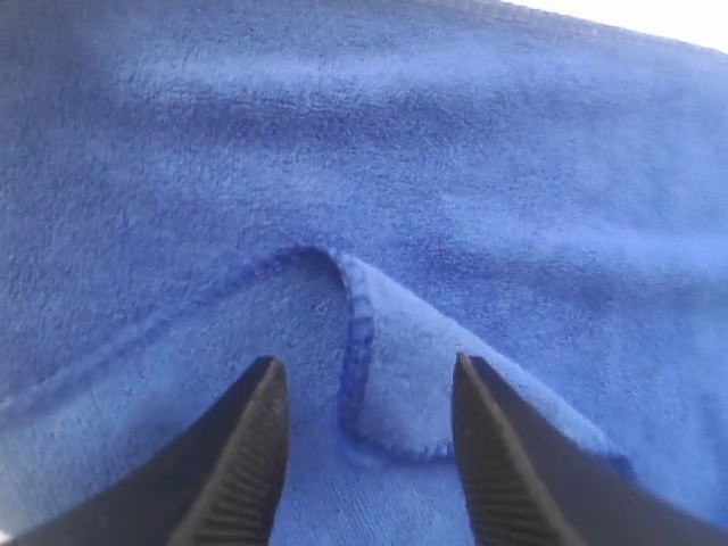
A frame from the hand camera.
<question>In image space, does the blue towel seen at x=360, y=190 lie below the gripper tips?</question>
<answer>No.</answer>
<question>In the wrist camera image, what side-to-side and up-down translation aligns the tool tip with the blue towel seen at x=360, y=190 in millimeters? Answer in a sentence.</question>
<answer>Getting the TCP in line with the blue towel seen at x=360, y=190 takes 2 mm left and 32 mm up.</answer>
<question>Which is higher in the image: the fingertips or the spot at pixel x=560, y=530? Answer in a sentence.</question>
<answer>The fingertips are higher in the image.</answer>
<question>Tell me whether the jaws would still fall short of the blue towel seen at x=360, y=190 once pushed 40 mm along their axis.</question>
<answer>Yes.</answer>
